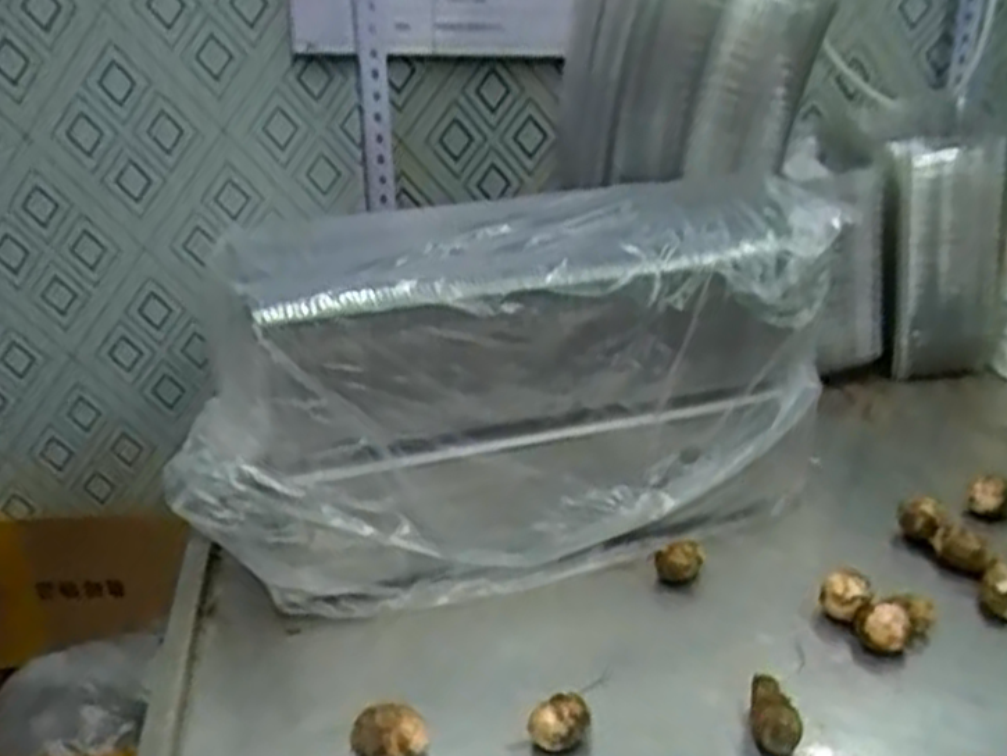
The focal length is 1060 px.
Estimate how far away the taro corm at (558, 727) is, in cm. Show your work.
Opposite edges: (526, 723), (590, 723)
Actual span ≈ 4.3 cm
Span in the image = 590 - 526 = 64 px
Depth = focal length × actual span / span in the image = 1060 × 4.3 / 64 = 71.2 cm
